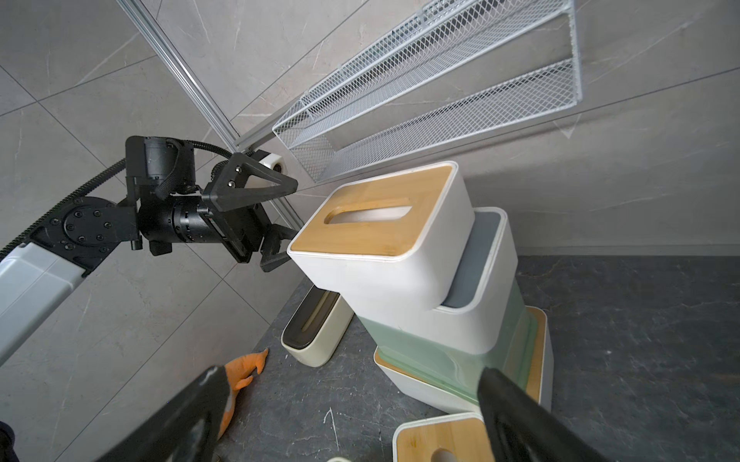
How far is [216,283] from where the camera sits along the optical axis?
730mm

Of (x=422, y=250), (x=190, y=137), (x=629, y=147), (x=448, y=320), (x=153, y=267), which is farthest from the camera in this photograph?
(x=190, y=137)

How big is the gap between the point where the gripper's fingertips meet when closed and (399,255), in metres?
0.107

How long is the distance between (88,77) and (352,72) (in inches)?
23.38

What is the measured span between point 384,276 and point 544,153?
0.363 meters

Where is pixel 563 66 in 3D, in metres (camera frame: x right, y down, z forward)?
(0.249, -0.185, 0.311)

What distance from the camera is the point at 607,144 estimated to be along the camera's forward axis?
1.174ft

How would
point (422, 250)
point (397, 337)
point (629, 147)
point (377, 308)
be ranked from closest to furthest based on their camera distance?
point (422, 250) → point (377, 308) → point (397, 337) → point (629, 147)

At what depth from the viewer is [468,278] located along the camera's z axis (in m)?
0.221

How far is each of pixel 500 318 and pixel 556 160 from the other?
0.989 feet

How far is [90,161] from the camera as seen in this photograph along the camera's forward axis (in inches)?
22.13

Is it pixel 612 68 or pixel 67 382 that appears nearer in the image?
pixel 612 68

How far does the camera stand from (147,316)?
2.025 ft

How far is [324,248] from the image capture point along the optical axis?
0.833 feet

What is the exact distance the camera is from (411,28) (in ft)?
1.195

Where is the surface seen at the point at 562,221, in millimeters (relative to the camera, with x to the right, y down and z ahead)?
(365, -17, 458)

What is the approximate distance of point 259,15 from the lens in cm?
49.1

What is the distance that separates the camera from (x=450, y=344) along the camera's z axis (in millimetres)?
239

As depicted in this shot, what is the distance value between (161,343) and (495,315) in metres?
0.747

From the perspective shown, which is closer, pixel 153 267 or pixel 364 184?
pixel 364 184

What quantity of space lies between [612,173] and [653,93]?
0.104 metres

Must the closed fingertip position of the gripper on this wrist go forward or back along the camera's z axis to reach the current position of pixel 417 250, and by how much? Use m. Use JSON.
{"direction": "forward", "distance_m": 0.092}

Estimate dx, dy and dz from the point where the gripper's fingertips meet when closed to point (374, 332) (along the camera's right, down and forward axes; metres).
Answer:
(0.023, 0.073, 0.245)

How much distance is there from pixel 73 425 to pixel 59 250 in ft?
1.713

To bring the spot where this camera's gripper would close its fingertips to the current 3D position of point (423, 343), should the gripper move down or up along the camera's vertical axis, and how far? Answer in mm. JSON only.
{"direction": "down", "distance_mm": 58}

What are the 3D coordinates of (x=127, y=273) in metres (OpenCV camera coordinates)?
(-0.525, 0.089, 0.596)

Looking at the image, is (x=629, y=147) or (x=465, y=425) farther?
(x=629, y=147)
